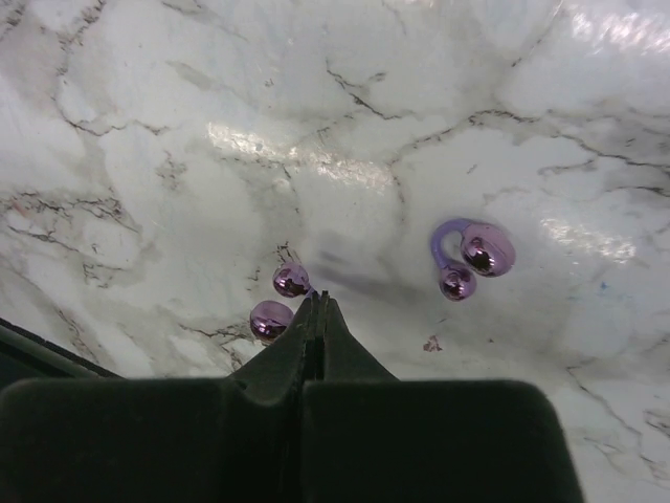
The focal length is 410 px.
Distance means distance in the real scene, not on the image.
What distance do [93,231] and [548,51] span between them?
20.6 cm

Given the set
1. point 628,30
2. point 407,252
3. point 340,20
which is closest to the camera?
point 628,30

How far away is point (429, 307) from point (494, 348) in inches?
1.15

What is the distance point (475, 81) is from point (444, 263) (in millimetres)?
61

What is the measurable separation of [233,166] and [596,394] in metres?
0.163

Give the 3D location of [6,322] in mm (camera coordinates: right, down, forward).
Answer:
(-216, 45, 265)

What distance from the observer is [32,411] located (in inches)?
1.28

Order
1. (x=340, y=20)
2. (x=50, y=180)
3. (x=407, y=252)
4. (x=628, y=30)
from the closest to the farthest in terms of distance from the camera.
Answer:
(x=628, y=30) → (x=340, y=20) → (x=407, y=252) → (x=50, y=180)

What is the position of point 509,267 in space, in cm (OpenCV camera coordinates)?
(5.4, 0.4, 13.0)

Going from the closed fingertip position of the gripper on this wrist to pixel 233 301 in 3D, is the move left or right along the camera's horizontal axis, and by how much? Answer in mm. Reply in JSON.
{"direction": "left", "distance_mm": 42}

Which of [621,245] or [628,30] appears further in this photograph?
[621,245]

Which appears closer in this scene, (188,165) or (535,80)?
(535,80)

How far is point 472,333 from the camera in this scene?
158mm

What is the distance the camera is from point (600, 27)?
0.109m

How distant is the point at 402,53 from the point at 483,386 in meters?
0.118

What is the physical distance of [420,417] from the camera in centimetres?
3.2

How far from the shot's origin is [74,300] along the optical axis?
23.0cm

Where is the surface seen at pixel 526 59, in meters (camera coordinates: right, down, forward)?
(0.054, -0.056, 0.117)

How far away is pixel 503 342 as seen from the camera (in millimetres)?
156

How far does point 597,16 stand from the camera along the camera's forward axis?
10.8 cm

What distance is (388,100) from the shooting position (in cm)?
13.4

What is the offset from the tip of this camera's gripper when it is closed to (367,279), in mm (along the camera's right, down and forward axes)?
(18, -10, 14)

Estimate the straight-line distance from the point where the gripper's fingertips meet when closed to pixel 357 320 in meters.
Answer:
0.029

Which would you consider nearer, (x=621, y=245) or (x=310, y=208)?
(x=621, y=245)

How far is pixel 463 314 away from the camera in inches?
6.16

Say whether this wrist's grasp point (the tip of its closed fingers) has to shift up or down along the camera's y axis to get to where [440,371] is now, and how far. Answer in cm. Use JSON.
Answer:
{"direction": "down", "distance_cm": 2.9}

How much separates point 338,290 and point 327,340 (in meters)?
0.067
